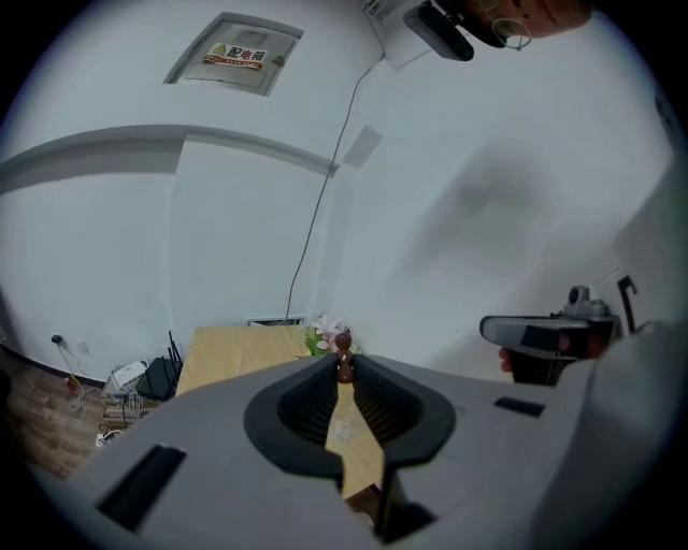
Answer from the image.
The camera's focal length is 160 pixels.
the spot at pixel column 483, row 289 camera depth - 12 inches.
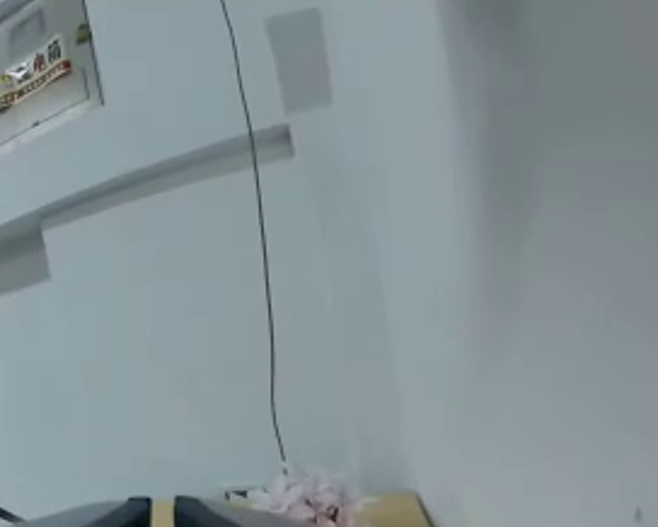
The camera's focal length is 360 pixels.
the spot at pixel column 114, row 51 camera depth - 30 inches.
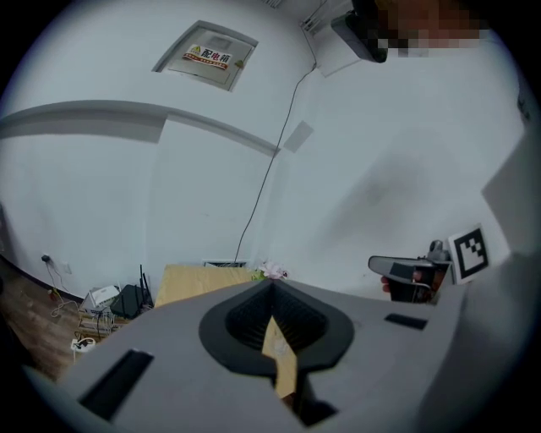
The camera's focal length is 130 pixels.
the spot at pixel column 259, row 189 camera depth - 31 inches.
